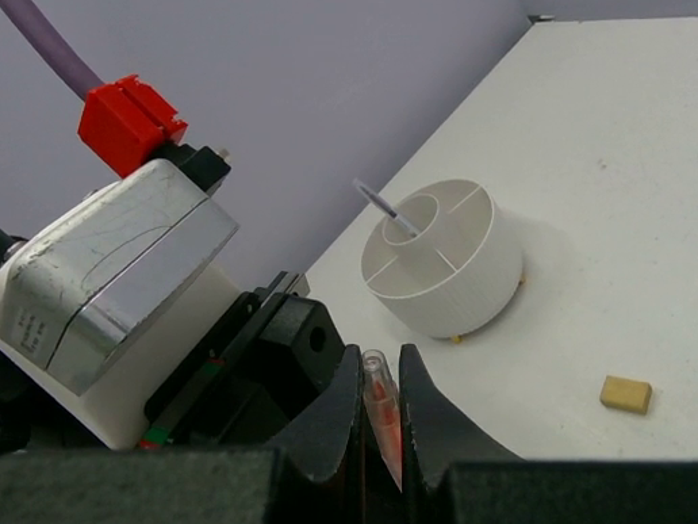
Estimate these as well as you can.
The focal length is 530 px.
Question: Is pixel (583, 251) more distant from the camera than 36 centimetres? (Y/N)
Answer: Y

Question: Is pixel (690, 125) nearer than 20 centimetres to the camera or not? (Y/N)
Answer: N

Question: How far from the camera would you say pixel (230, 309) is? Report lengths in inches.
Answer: 6.4

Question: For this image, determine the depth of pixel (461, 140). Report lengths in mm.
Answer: 751

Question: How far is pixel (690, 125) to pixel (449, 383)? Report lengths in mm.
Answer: 358

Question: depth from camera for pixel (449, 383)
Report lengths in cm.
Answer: 50.3

